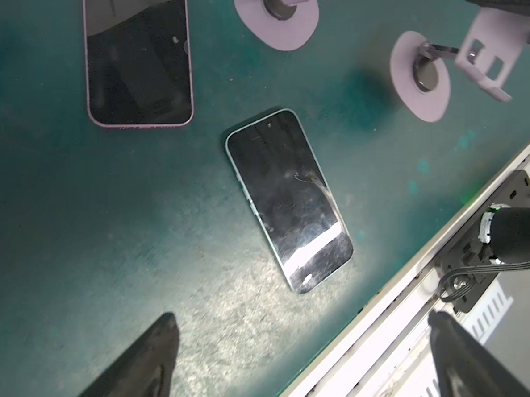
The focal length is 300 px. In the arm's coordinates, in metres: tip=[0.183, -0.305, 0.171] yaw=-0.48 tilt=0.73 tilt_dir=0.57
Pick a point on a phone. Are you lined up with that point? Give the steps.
Phone: at (270, 154)
Where the gripper would land if lowered straight down: (217, 260)
Offset right in the image ≈ 0.042 m
Offset up in the image ≈ 0.083 m
Image right, in the arm's axes = (cos(yaw), sin(yaw)) = (cos(-0.48), sin(-0.48)) = (0.887, -0.462)
Image up, in the arm's axes = (-sin(yaw), cos(yaw)) = (0.462, 0.887)
Move = offset right × image right + offset up × image up = 0.042 × (0.887, -0.462) + 0.083 × (0.462, 0.887) = (0.076, 0.054) m
Goal = tip + move = (0.183, -0.305) + (0.076, 0.054) = (0.259, -0.251) m
Distance to move = √(0.076² + 0.054²) = 0.093 m
Lined up (within 0.02 m)? 0.093 ≥ 0.02, so no
